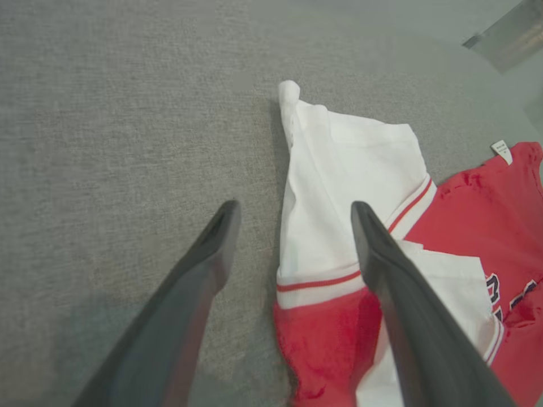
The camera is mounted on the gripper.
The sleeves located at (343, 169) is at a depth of 8 in.
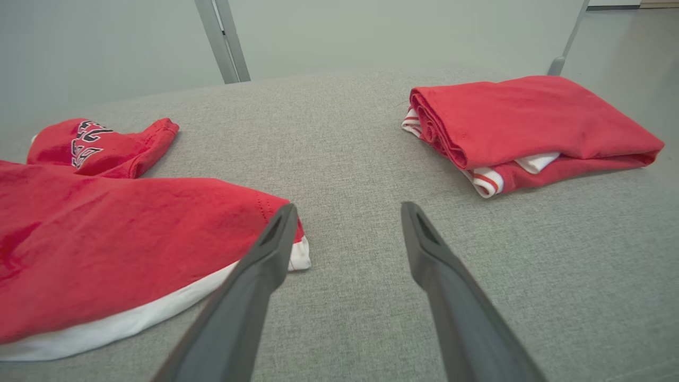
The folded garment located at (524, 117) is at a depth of 9 in.
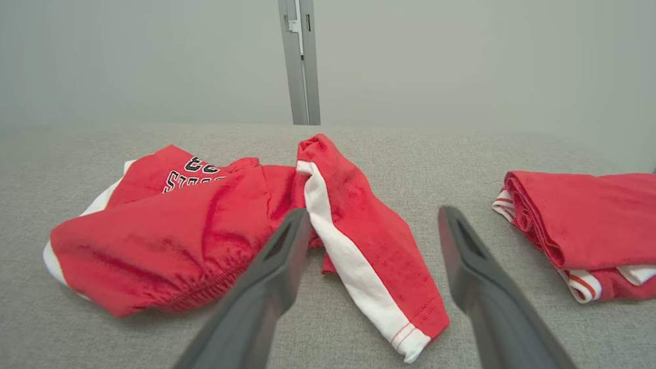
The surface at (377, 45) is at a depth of 30 in.
